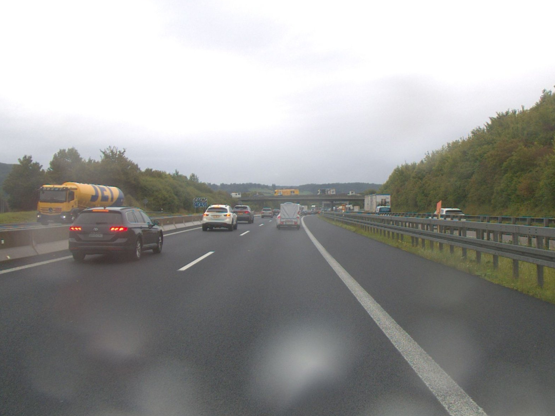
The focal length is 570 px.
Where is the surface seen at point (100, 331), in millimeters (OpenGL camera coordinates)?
(-2204, -1475, -7280)

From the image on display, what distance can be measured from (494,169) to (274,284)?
5830 centimetres

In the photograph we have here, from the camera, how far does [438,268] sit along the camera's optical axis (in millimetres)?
15105

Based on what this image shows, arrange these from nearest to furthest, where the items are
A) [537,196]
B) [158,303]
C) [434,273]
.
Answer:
[158,303] < [434,273] < [537,196]

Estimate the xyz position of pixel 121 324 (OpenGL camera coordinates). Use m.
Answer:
(-2.04, -1.45, -7.63)

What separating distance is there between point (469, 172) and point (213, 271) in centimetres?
6468

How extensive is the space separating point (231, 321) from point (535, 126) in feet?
197

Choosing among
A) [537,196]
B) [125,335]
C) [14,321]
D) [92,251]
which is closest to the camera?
[125,335]

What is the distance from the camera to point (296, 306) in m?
9.13

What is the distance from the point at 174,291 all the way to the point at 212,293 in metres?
0.71

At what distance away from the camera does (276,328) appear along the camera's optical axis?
7402 millimetres

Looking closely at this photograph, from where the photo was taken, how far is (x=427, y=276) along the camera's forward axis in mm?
13250

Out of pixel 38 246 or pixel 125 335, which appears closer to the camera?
pixel 125 335

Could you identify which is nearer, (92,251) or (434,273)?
(434,273)

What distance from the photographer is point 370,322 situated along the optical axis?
25.4ft

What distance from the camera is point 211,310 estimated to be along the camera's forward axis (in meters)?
8.48

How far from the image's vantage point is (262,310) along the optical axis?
869 centimetres

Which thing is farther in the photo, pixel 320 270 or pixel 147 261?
pixel 147 261

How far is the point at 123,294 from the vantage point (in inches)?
408

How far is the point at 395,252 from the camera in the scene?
20716 mm

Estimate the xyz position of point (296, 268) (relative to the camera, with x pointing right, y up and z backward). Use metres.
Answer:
(0.49, -1.50, -14.81)

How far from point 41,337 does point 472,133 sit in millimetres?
78787

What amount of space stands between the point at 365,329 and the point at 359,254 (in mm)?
12560
